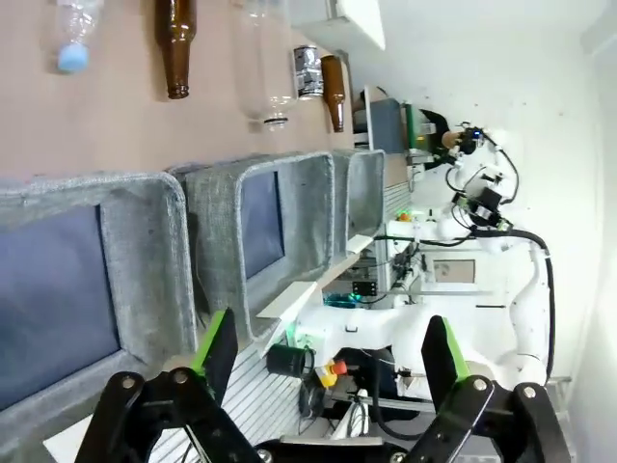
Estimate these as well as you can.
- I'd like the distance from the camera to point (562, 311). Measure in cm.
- 297.2 centimetres
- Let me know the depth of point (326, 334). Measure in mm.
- 931 millimetres
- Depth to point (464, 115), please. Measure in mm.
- 3063 millimetres
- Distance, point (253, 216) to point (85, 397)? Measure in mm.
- 370 millimetres
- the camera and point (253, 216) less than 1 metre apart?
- yep
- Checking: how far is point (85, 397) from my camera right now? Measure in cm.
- 27.9 centimetres
